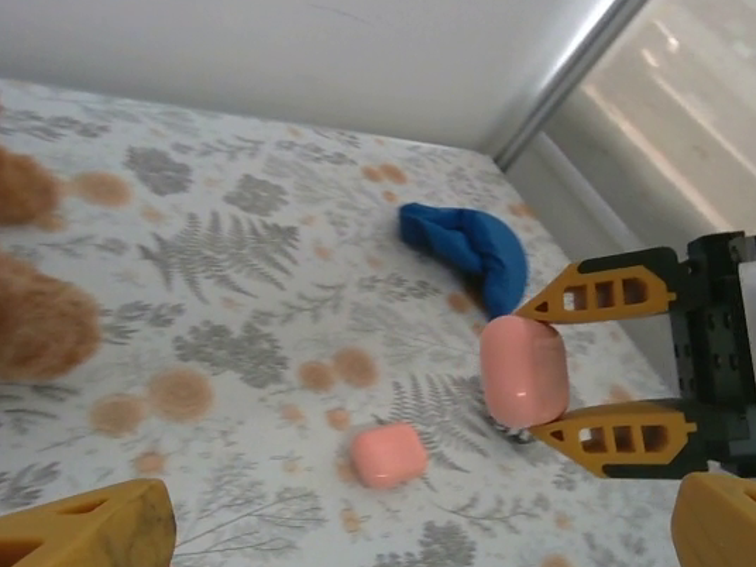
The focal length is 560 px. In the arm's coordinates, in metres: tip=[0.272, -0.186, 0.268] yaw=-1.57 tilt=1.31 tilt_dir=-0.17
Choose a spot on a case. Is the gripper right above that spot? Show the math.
Case: at (523, 368)
Spot straight below the gripper: below the picture
Error right in the picture: about 0.074 m
Error up in the picture: about 0.094 m
Picture right, in the arm's axes = (cos(yaw), sin(yaw)) = (cos(-1.57), sin(-1.57)) = (0.001, -1.000)
Picture up, in the arm's axes = (-sin(yaw), cos(yaw)) = (1.000, 0.001)
Move = error right * picture right + error up * picture up = 0.074 * (0.001, -1.000) + 0.094 * (1.000, 0.001) = (0.094, -0.074) m
Goal = tip + move = (0.272, -0.186) + (0.094, -0.074) = (0.366, -0.260) m
Distance to move = sqrt(0.094^2 + (-0.074)^2) = 0.120 m
Lined up (within 0.02 m)? 0.120 >= 0.02, so no
